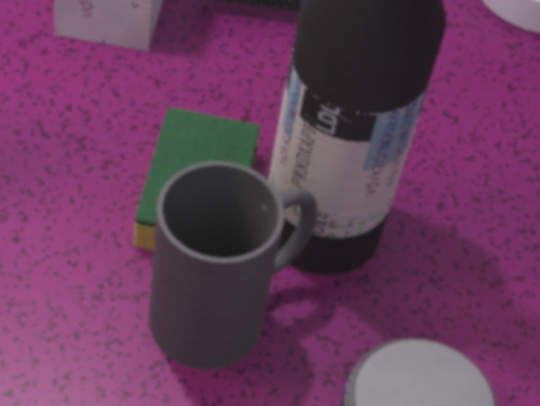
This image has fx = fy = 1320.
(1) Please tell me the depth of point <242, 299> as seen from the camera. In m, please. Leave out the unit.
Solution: 0.724
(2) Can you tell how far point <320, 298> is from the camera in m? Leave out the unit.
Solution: 0.816
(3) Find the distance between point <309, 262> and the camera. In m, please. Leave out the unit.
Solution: 0.818
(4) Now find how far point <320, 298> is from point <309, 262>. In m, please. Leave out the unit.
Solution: 0.023
